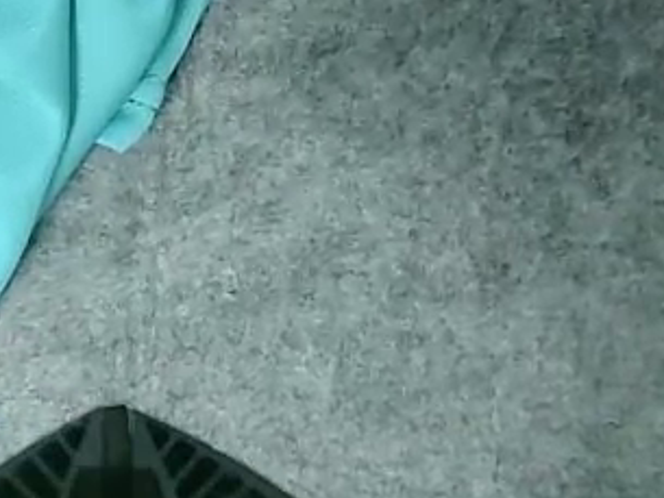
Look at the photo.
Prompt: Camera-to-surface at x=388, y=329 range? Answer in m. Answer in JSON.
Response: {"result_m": 0.227}

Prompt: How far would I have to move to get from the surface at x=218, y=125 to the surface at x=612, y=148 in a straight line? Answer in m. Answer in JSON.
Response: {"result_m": 0.084}

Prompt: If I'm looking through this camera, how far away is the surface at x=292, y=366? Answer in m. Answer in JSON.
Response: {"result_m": 0.227}

